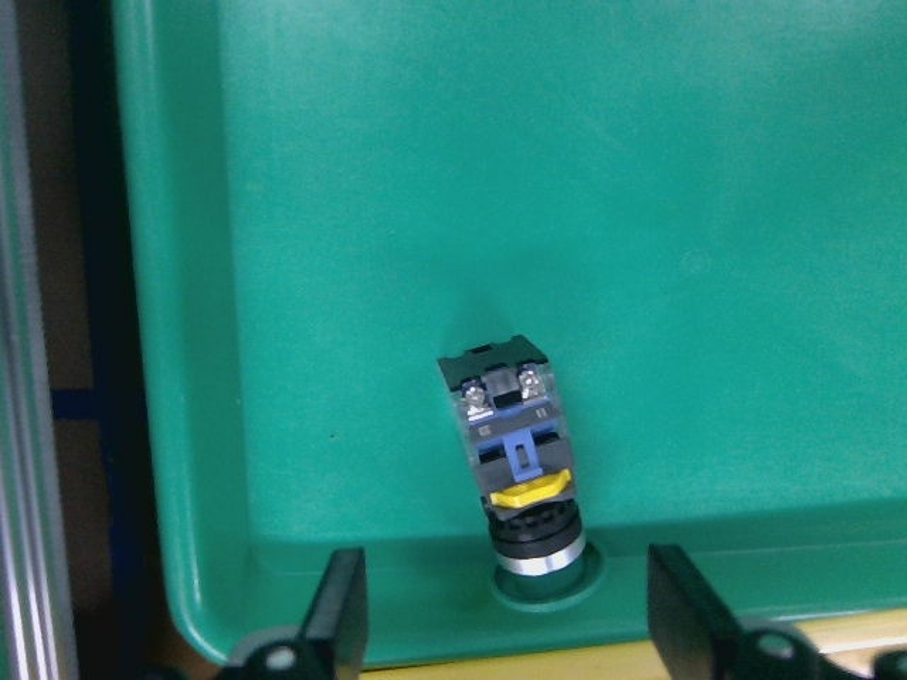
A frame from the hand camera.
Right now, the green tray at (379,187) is 4.6 in from the gripper tips.
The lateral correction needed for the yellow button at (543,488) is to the right.
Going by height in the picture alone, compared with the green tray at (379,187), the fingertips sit lower.
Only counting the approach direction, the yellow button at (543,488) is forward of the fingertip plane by 1.3 in.
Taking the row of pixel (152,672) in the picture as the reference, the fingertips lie above it.
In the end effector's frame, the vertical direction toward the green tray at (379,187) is up.
